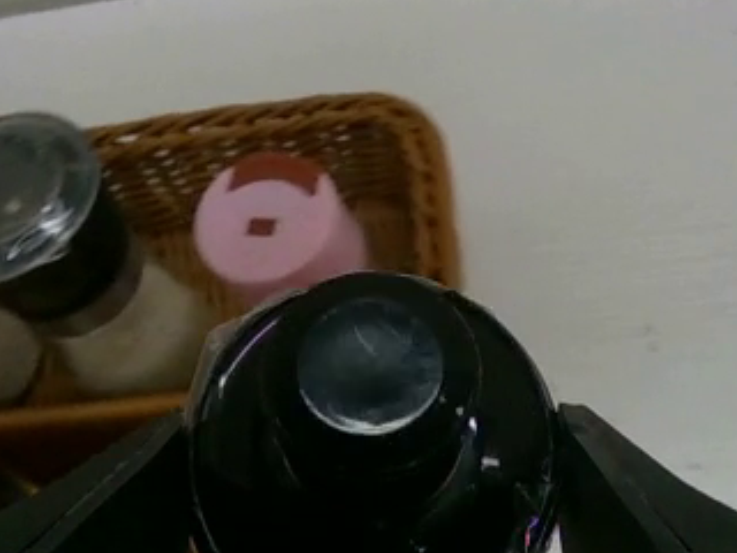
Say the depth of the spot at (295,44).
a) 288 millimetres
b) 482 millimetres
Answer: b)
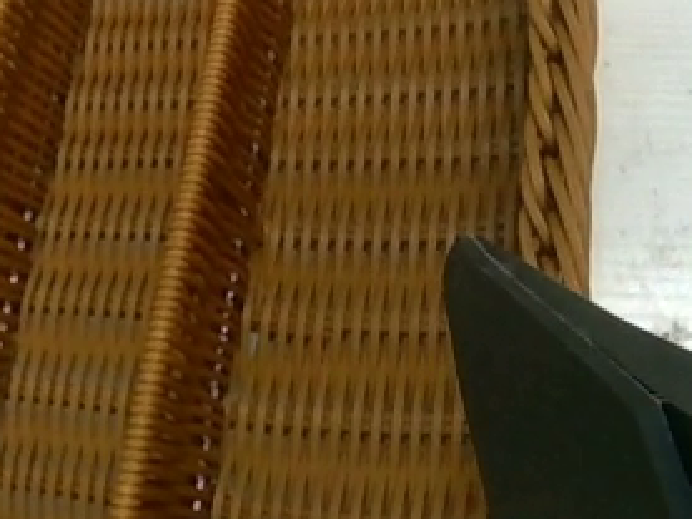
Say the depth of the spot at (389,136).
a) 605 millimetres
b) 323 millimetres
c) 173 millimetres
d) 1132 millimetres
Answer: b)
